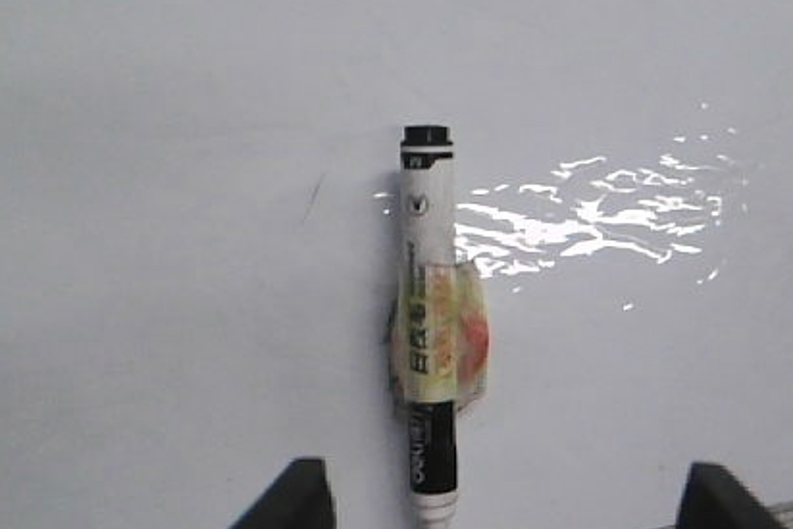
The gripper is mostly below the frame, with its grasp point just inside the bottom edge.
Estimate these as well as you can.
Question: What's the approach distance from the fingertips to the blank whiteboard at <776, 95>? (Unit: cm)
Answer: The blank whiteboard at <776, 95>: 20.6 cm.

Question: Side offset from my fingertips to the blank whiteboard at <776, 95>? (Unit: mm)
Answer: I'd say 90 mm to the right.

